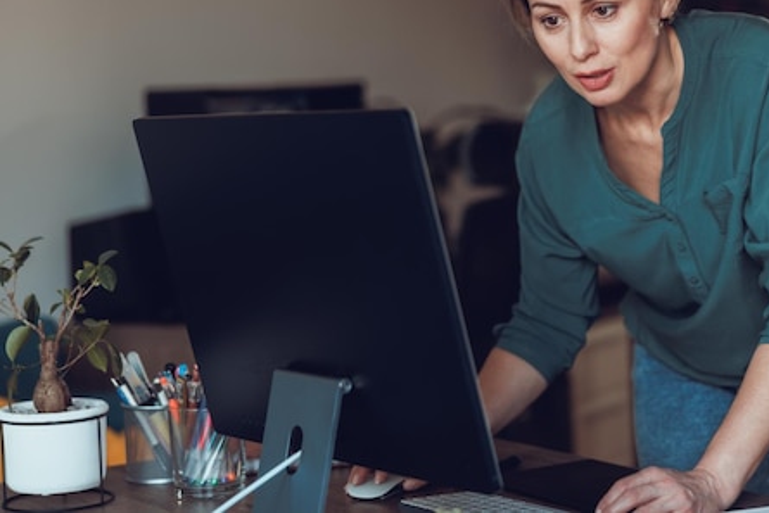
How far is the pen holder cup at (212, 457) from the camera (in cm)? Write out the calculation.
Edges: (203, 407), (203, 498)
Real size parallel to the image plane ≈ 9.3 cm
Apparent size = 498 - 407 = 91 px
Focal length ≈ 1540 px
Distance from the camera = focal length × real size / apparent size = 1540 × 9.3 / 91 = 157.4 cm
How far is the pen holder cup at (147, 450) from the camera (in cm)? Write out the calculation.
Edges: (146, 406), (150, 484)
Real size parallel to the image plane ≈ 8.3 cm
Apparent size = √((150 - 146)² + (484 - 406)²) = 78 px
Distance from the camera = focal length × real size / apparent size = 1540 × 8.3 / 78 = 163.9 cm
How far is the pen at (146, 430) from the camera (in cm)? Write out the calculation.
Edges: (122, 378), (139, 483)
Real size parallel to the image plane ≈ 11.1 cm
Apparent size = √((139 - 122)² + (483 - 378)²) = 106 px
Distance from the camera = focal length × real size / apparent size = 1540 × 11.1 / 106 = 161.3 cm
